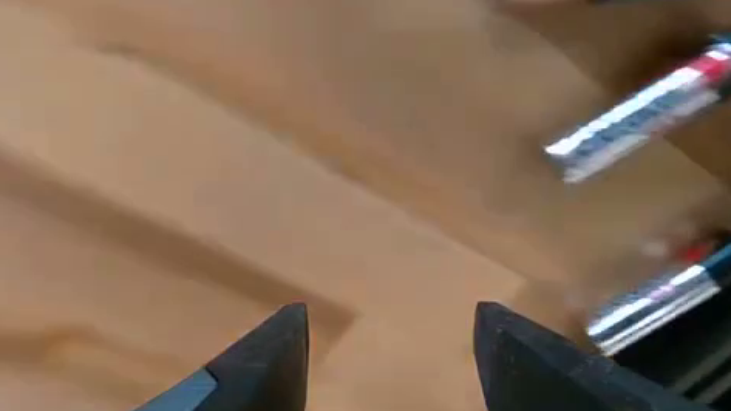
Q: my fingertips and the battery @ (728,68): how far apart?
A: 3.8 inches.
